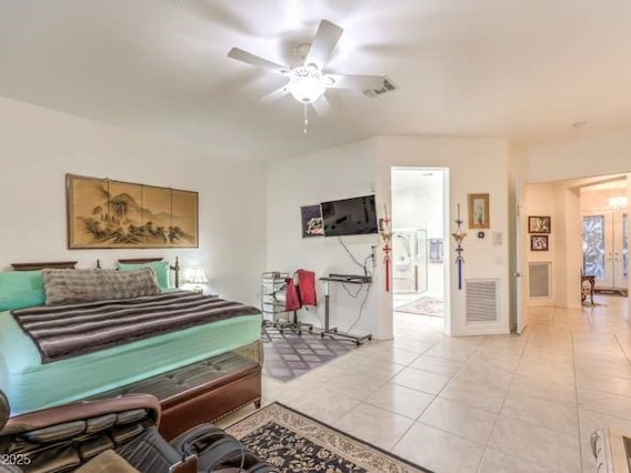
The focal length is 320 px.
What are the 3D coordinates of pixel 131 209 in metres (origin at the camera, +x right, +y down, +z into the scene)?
(-2.46, -0.37, 4.39)

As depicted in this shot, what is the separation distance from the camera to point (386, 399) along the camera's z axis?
2.80 meters

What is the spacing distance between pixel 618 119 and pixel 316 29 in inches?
163

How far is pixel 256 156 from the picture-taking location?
222 inches

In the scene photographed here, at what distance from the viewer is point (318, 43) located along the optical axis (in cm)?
210

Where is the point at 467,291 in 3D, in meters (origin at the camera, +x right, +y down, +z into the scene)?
(2.25, 0.81, 4.68)

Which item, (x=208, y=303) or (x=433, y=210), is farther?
(x=433, y=210)

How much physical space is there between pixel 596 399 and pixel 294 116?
13.4 feet

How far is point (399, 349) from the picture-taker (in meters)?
4.14

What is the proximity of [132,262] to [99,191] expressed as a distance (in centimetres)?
98

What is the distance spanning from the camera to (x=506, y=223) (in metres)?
4.71

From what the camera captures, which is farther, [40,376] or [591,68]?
[591,68]

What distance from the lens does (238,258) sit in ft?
18.8

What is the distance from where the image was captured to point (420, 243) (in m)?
8.86

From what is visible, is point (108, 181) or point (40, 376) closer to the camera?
point (40, 376)

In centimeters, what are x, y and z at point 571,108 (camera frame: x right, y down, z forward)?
(293, -147, 358)

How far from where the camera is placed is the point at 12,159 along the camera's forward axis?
3520 mm

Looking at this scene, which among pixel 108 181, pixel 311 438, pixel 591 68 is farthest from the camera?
pixel 108 181

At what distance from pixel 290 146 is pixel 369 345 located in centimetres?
320

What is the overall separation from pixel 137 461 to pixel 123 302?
220 cm

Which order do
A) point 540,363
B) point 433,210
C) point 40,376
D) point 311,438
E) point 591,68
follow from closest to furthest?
point 40,376
point 311,438
point 591,68
point 540,363
point 433,210

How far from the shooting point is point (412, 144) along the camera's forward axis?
4.65m

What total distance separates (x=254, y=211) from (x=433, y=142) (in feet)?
10.8
